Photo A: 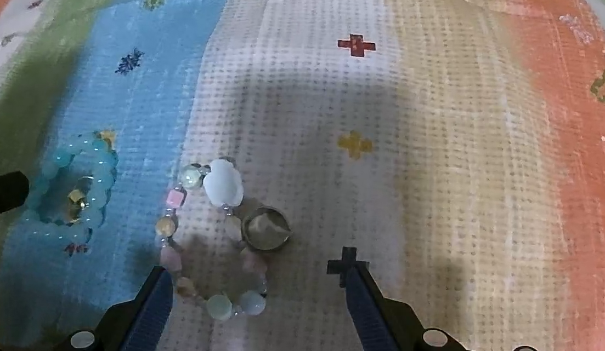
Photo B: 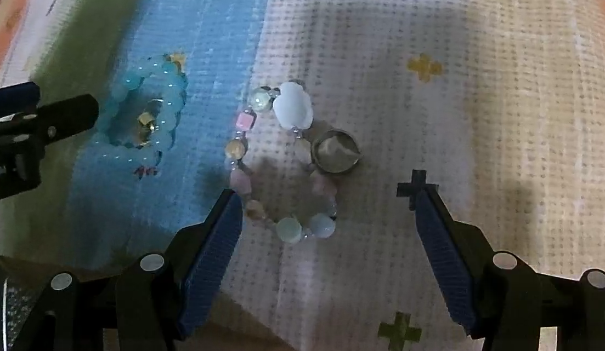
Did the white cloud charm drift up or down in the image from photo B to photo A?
down
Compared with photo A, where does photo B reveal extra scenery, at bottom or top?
bottom
